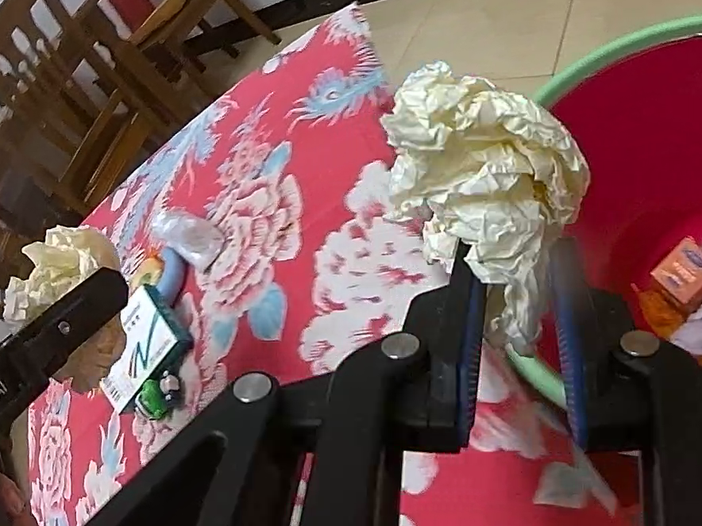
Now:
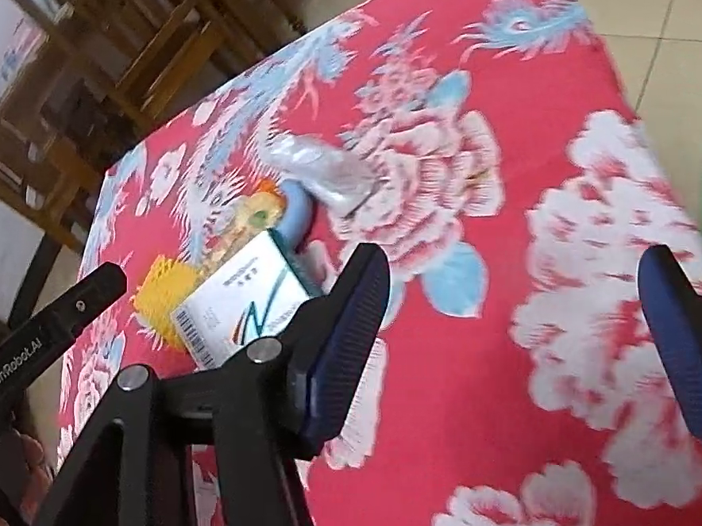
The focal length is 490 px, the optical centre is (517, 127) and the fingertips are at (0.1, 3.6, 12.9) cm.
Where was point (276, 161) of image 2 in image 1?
[156, 232]
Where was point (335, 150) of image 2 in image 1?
[194, 218]
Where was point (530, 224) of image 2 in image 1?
[316, 262]
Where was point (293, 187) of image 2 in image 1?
[169, 252]
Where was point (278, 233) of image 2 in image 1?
[154, 288]
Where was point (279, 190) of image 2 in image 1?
[161, 255]
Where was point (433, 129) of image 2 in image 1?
[263, 194]
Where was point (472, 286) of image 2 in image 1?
[277, 316]
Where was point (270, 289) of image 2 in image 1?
[148, 332]
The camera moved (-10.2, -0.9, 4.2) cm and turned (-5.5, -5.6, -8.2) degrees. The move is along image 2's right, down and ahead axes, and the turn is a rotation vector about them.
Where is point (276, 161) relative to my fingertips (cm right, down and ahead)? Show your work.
Match in image 1: (156, 232)
Lens distortion: too large to triangulate
Depth by eye ≈ 28.5 cm
Right of the camera ≈ -15.3 cm
Down from the camera ≈ 2.1 cm
From the fingertips = (right, down, depth) − fingertips = (-15.3, 2.1, 28.5) − (0.1, 3.6, 12.9) = (-15.4, -1.5, 15.6) cm
Between the fingers? no
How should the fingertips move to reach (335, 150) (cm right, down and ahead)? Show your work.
Match in image 1: (194, 218)
Lens distortion: too large to triangulate
Depth by eye ≈ 26.4 cm
Right of the camera ≈ -10.3 cm
Down from the camera ≈ 1.3 cm
From the fingertips = (right, down, depth) − fingertips = (-10.3, 1.3, 26.4) − (0.1, 3.6, 12.9) = (-10.4, -2.3, 13.5) cm
Between the fingers? no
